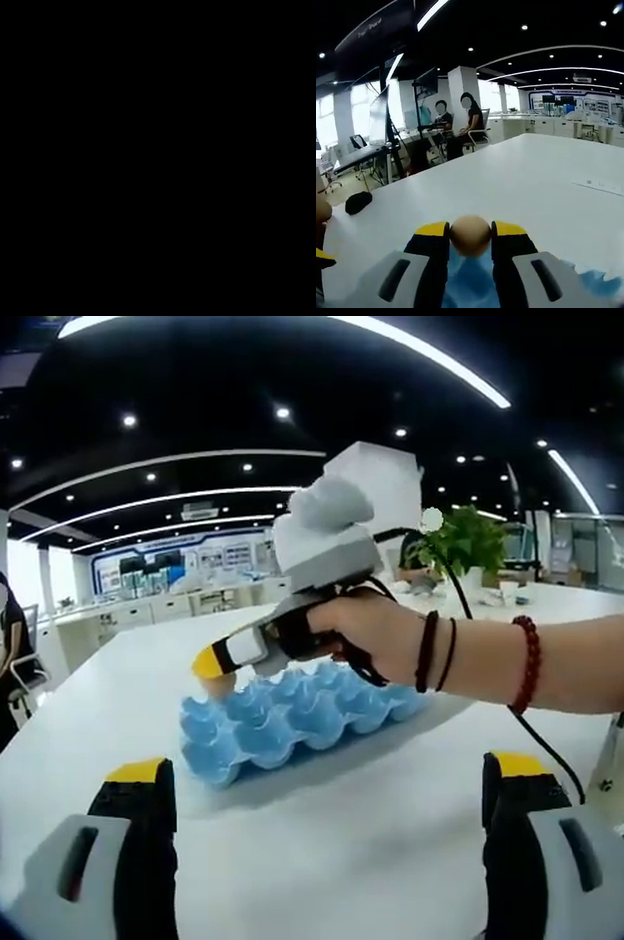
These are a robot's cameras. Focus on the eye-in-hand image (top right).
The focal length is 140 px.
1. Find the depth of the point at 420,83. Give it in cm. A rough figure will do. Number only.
151
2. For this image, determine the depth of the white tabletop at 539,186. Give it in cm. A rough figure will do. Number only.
30
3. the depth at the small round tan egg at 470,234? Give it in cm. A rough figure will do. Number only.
9
